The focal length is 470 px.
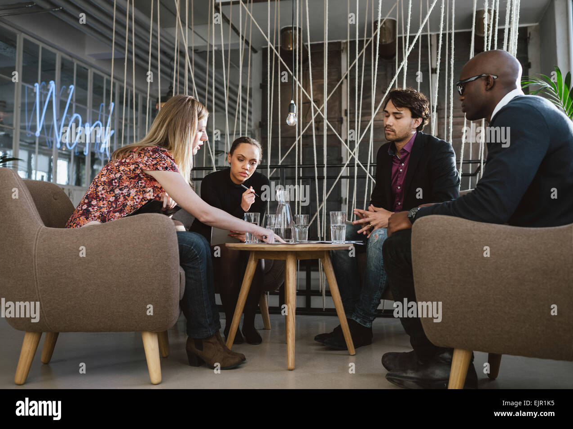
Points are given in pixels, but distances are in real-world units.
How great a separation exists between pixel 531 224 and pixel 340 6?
14.9 ft

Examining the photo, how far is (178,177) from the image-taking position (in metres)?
1.70

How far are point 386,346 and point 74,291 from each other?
4.57 ft

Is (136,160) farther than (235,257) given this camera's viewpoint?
No

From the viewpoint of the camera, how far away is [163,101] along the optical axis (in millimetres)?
6480

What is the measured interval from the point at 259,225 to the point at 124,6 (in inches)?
132

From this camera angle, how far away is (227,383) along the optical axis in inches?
61.5

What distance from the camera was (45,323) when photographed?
1.52 meters

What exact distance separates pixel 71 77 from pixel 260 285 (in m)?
5.32

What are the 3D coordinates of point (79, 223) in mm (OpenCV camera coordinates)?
(-730, 30, 1651)

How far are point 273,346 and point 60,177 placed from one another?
5.06 meters

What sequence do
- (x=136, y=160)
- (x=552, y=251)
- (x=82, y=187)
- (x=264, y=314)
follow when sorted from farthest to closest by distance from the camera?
(x=82, y=187) > (x=264, y=314) > (x=136, y=160) > (x=552, y=251)

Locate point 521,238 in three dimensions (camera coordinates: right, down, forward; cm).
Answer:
(57, 6, 114)

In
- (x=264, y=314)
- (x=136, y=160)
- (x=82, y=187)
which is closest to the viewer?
(x=136, y=160)

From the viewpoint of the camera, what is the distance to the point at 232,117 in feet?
31.1

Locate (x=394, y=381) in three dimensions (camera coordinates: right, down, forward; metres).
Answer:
(0.34, 0.53, 1.50)

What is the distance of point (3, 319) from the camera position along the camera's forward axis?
110 inches

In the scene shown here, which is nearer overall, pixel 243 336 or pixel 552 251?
pixel 552 251

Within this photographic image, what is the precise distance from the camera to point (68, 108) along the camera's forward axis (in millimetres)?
6285

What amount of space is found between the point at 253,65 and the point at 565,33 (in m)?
3.76

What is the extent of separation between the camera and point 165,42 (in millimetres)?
5234

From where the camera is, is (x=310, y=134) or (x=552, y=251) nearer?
(x=552, y=251)

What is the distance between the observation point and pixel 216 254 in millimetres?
2253
